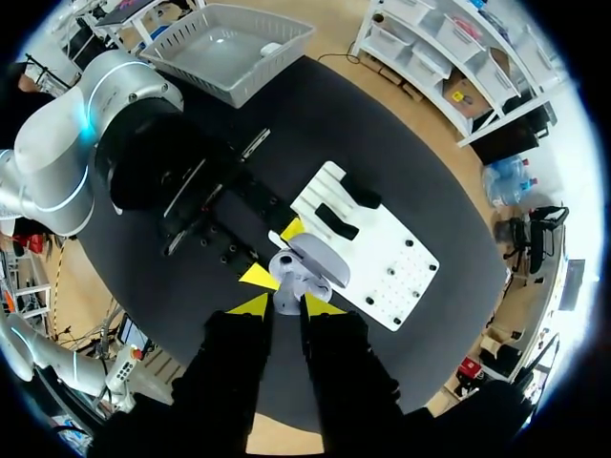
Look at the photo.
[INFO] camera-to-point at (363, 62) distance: 115.2 cm.
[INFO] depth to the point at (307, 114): 32.3 cm.
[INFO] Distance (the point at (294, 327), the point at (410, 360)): 28.0 cm.
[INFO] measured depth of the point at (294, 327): 30.1 cm.
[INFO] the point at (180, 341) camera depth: 28.2 cm.
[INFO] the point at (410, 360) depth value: 30.7 cm.
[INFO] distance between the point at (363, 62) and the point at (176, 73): 151.5 cm.
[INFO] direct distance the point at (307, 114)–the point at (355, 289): 31.2 cm.
